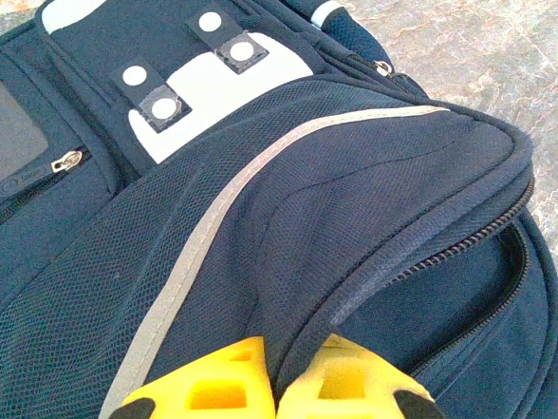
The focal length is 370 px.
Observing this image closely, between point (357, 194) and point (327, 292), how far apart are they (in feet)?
0.097

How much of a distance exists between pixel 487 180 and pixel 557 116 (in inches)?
12.86

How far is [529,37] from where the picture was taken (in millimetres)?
361

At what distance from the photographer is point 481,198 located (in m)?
0.082

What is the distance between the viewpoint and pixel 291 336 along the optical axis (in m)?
0.074

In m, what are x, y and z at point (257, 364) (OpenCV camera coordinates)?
(-0.004, 0.030, 0.073)

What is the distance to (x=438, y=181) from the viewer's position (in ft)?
0.288

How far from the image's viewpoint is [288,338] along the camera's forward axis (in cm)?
7.4

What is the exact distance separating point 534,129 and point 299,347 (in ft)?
1.147

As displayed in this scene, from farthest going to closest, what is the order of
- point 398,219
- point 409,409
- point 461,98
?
point 461,98 > point 398,219 > point 409,409

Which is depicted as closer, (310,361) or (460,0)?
(310,361)

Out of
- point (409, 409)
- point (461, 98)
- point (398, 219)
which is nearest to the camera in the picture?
point (409, 409)

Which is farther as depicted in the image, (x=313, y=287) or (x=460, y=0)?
(x=460, y=0)

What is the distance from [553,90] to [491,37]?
7.7cm

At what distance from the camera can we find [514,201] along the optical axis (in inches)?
3.36

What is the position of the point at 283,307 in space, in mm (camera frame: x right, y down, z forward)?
(1, 21, 80)

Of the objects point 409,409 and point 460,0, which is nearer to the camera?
point 409,409

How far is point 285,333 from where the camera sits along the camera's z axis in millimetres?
75

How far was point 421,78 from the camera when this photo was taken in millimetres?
342

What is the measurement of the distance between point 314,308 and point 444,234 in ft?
0.107

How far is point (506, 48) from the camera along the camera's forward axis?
1.167ft

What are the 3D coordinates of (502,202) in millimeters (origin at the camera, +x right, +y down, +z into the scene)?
(51, -2, 84)

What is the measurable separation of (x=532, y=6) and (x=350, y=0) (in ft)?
0.606
